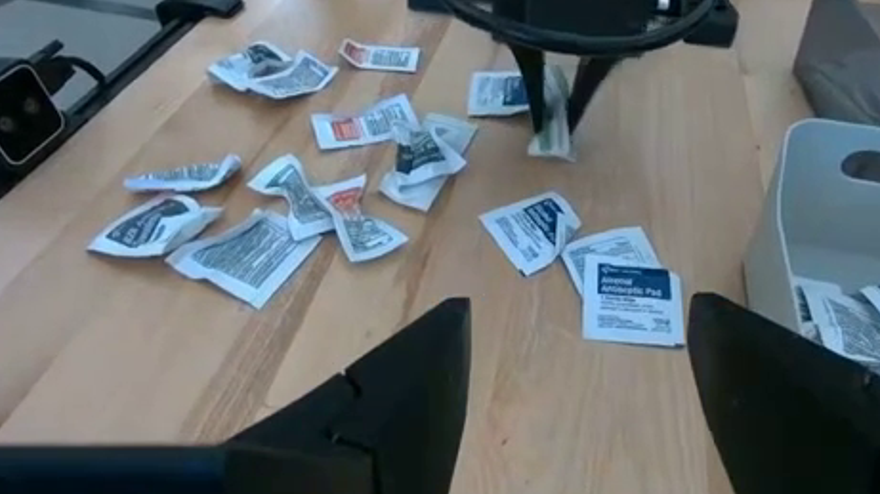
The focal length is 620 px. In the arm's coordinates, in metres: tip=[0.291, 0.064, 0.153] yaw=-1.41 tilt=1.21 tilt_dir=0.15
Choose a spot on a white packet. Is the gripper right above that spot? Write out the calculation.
White packet: pixel (245, 258)
Spot straight below the gripper: below the picture
Error right in the picture ≈ -0.141 m
Error up in the picture ≈ 0.142 m
Picture right, in the arm's axes = (cos(yaw), sin(yaw)) = (cos(-1.41), sin(-1.41)) = (0.160, -0.987)
Picture up, in the arm's axes = (-sin(yaw), cos(yaw)) = (0.987, 0.160)
Move = error right · picture right + error up · picture up = -0.141 · (0.160, -0.987) + 0.142 · (0.987, 0.160) = (0.118, 0.162) m
Target = tip + move = (0.291, 0.064) + (0.118, 0.162) = (0.409, 0.226) m
Length of the move = √(0.118² + 0.162²) = 0.200 m
Lined up (within 0.02 m)? 0.200 ≥ 0.02, so no
